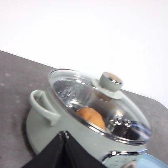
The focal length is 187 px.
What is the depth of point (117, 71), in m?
0.988
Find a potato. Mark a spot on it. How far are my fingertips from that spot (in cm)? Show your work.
Where the fingertips would meet: at (63, 137), depth ≈ 13.3 cm
Potato: at (91, 116), depth ≈ 38.7 cm
Ahead = object depth - fingertip depth = 38.7 - 13.3 = 25.4 cm
Right of the fingertips ≈ 5.8 cm
Down from the fingertips ≈ 1.0 cm
Total distance = √(ahead² + right² + down²) = √(25.4² + 5.8² + 1.0²) = 26.1 cm
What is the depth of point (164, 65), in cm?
103.5
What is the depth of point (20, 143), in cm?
38.8
